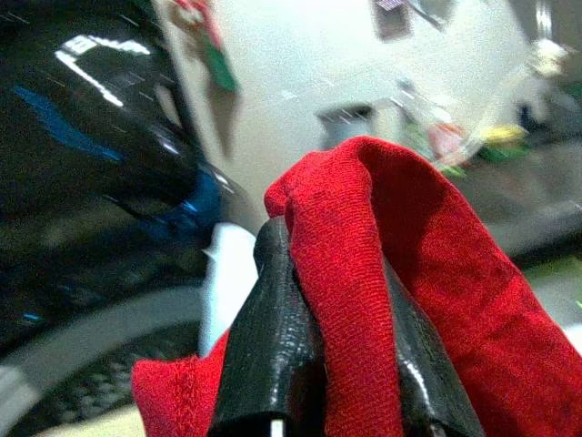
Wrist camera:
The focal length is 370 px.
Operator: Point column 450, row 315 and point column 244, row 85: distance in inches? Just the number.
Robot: 33.2
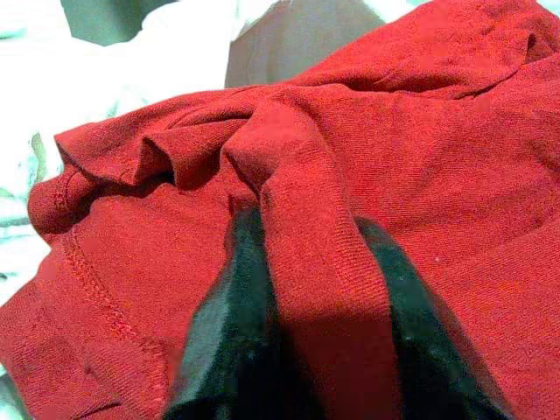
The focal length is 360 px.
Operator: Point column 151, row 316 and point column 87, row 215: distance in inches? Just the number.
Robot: 2.2
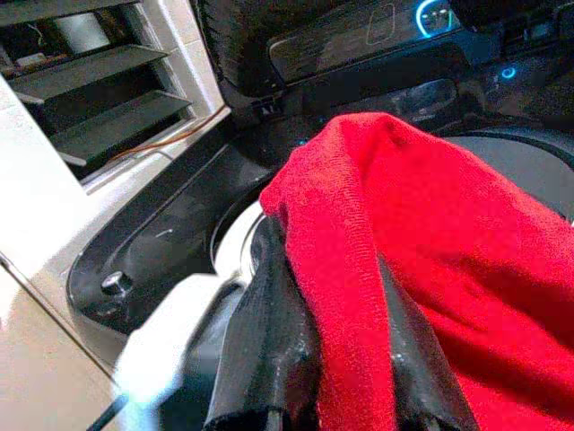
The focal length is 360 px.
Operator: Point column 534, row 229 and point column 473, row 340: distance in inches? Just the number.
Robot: 1.3
